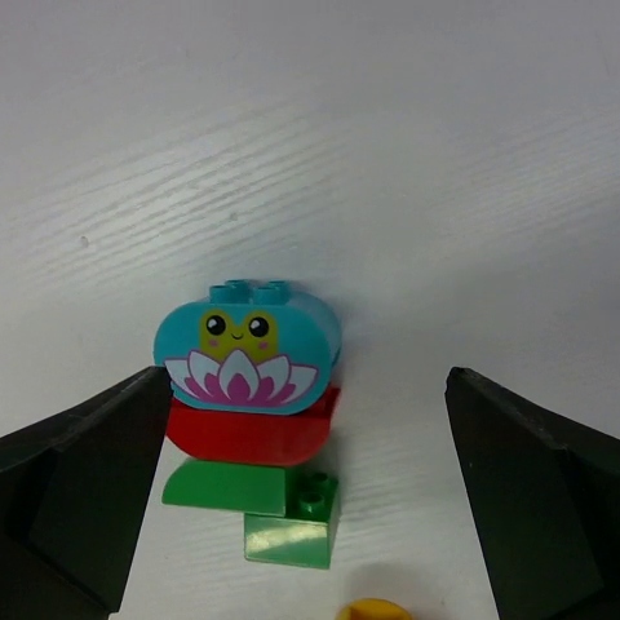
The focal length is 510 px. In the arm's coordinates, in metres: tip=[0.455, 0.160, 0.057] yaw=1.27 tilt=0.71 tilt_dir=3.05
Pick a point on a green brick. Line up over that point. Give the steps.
Green brick: pixel (239, 487)
Spot straight below the gripper: (317, 360)
Offset right in the image ≈ -0.029 m
Offset up in the image ≈ -0.048 m
Image right, in the arm's axes = (cos(yaw), sin(yaw)) = (cos(1.27), sin(1.27)) = (0.296, 0.955)
Image up, in the arm's axes = (-sin(yaw), cos(yaw)) = (-0.955, 0.296)
Move = offset right × image right + offset up × image up = -0.029 × (0.296, 0.955) + (-0.048) × (-0.955, 0.296) = (0.037, -0.042) m
Goal = tip + move = (0.455, 0.160) + (0.037, -0.042) = (0.492, 0.118) m
Length of the move = √(0.037² + (-0.042)²) = 0.056 m
Lined up before moving (within 0.02 m)? 0.056 ≥ 0.02, so no
